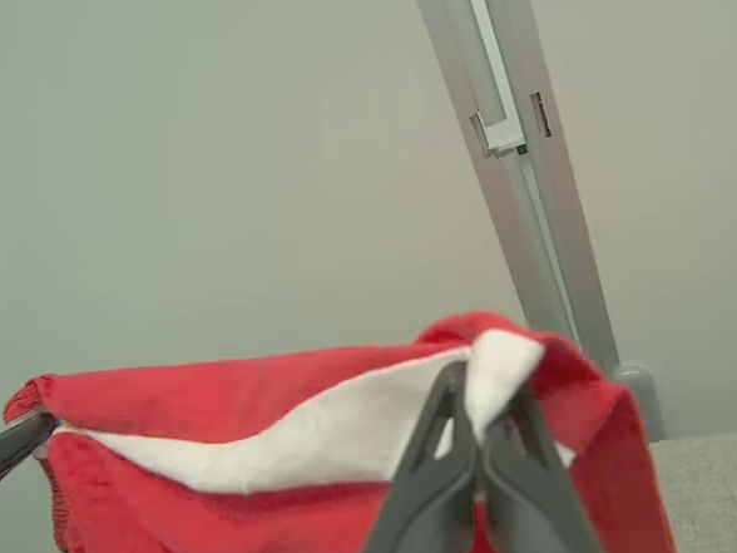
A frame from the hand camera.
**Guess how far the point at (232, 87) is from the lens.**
56.4 centimetres

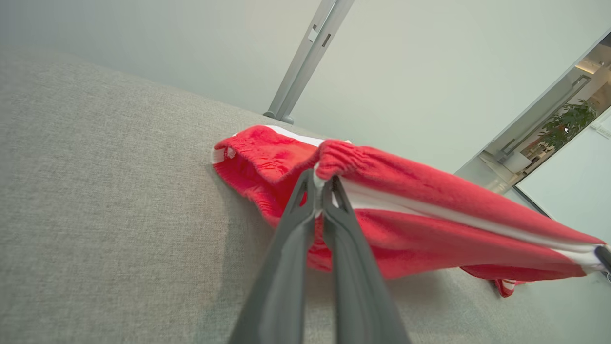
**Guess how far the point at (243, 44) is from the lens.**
56.4 centimetres

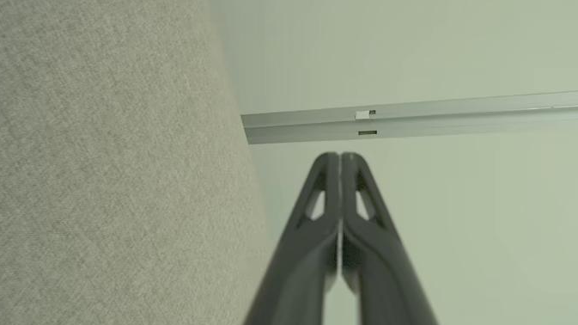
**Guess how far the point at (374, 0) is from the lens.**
63.5 centimetres

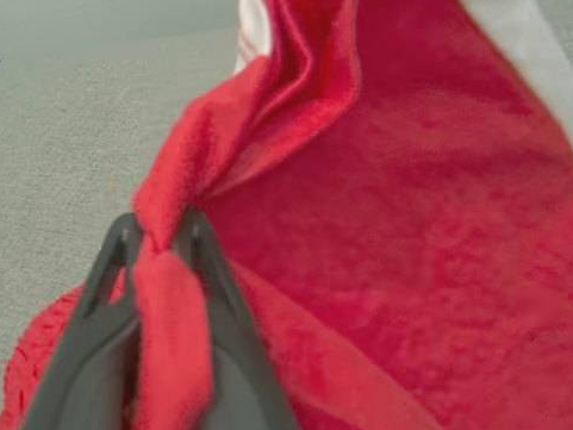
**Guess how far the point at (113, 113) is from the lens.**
37.4 centimetres

